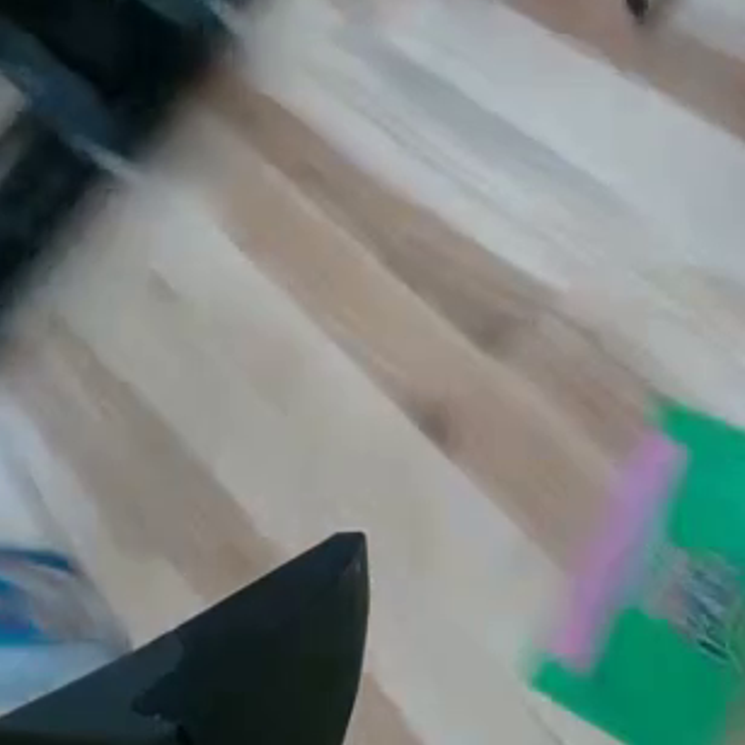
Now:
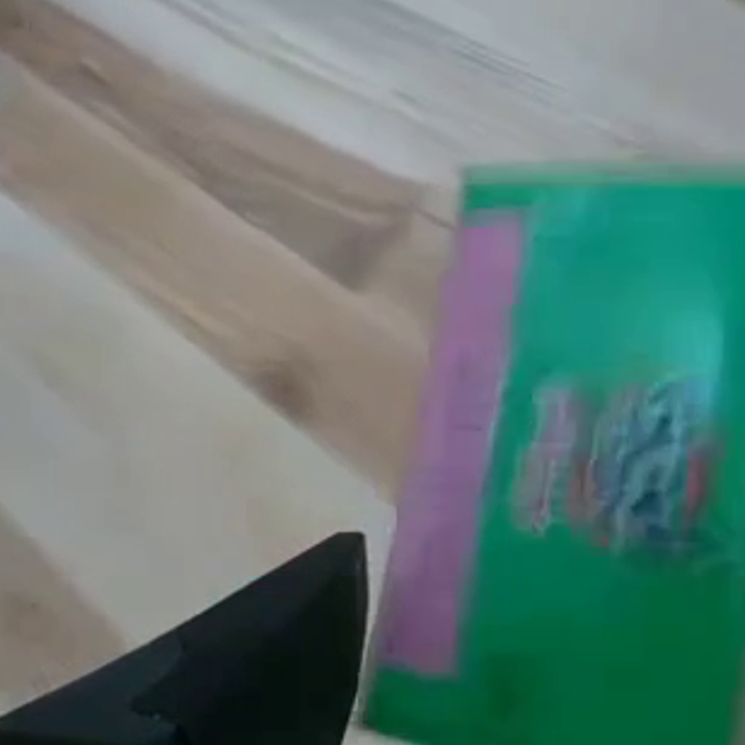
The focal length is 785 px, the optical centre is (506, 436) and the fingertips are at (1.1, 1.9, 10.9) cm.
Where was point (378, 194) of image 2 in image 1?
[520, 291]
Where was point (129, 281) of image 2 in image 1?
[328, 328]
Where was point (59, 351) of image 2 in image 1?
[276, 376]
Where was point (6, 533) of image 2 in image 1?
[226, 501]
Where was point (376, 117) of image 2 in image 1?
[525, 234]
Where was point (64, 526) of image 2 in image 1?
[268, 501]
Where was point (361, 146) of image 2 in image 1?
[513, 255]
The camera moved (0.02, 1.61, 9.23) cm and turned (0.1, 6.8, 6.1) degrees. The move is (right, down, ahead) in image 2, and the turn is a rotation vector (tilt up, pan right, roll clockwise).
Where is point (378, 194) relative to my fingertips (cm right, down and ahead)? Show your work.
Same point in image 1: (520, 291)
Lens distortion: small
Corrected for the turn = (520, 291) rotated by (-0.1, -6.8, -6.1) degrees = (411, 296)
Shift in y = 296 - 194 = 102 px
Pixels from centre = 296 - 436 = -140 px
Depth = (focal length * move down - pixels from centre * move ahead) / shift = (785 * 1.61 - (-140) * 9.23) / 102 = (1263.85 - (-1292.2)) / 102 = 2556.05 / 102 = 25.1 cm
Right of the camera = (x - centre x) * depth / focal length = (378 - 506) * 25.1 / 785 = -4.1 cm
Down from the camera = (y - centre y) * depth / focal length = (194 - 436) * 25.1 / 785 = -7.7 cm
From the fingertips = (right, down, depth) - fingertips = (-4.1, -7.7, 25.1) - (1.1, 1.9, 10.9) = (-5.2, -9.6, 14.2) cm
Between the fingers? no
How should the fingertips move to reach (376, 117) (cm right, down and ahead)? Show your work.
Same point in image 1: (525, 234)
Lens distortion: small
Corrected for the turn = (525, 234) rotated by (-0.1, -6.8, -6.1) degrees = (410, 238)
Shift in y = 238 - 117 = 121 px
Pixels from centre = 238 - 436 = -198 px
Depth = (focal length * move down - pixels from centre * move ahead) / shift = (785 * 1.61 - (-198) * 9.23) / 121 = (1263.85 - (-1827.54)) / 121 = 3091.39 / 121 = 25.5 cm
Right of the camera = (x - centre x) * depth / focal length = (376 - 506) * 25.5 / 785 = -4.2 cm
Down from the camera = (y - centre y) * depth / focal length = (117 - 436) * 25.5 / 785 = -10.4 cm
From the fingertips = (right, down, depth) - fingertips = (-4.2, -10.4, 25.5) - (1.1, 1.9, 10.9) = (-5.3, -12.3, 14.6) cm
Between the fingers? no
